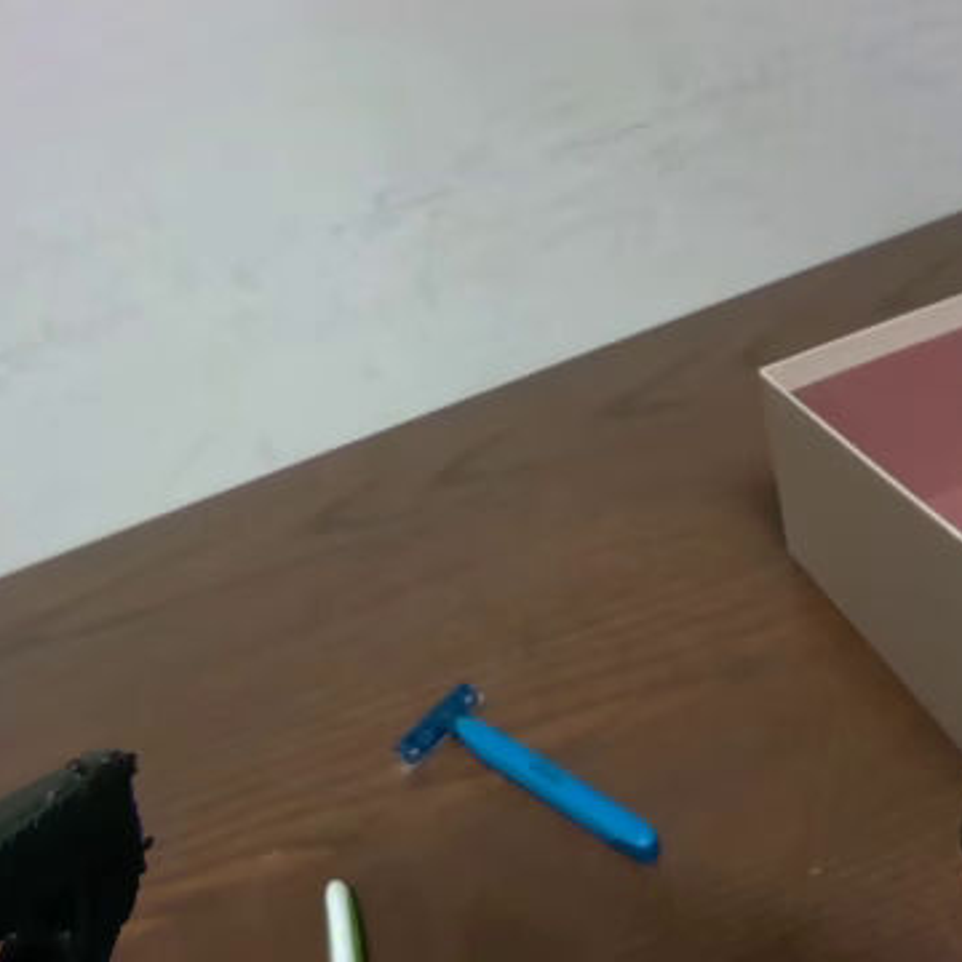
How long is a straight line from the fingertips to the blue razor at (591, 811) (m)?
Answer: Distance from the claw tips to the blue razor at (591, 811) is estimated at 0.206 meters.
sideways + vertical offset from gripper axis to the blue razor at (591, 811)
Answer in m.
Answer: The alignment correction needed for the blue razor at (591, 811) in gripper coordinates is 0.020 meters to the right and 0.151 meters down.
